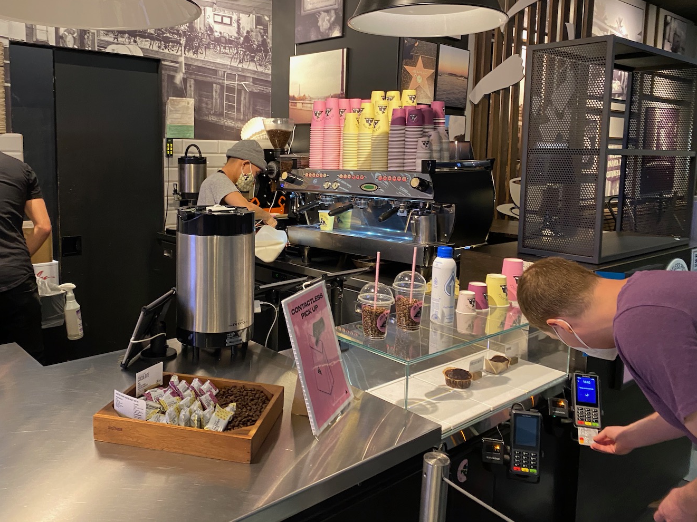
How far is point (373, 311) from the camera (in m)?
1.760
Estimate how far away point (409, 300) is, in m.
1.858
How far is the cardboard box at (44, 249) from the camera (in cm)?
379.3
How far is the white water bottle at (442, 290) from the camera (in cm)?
193.9
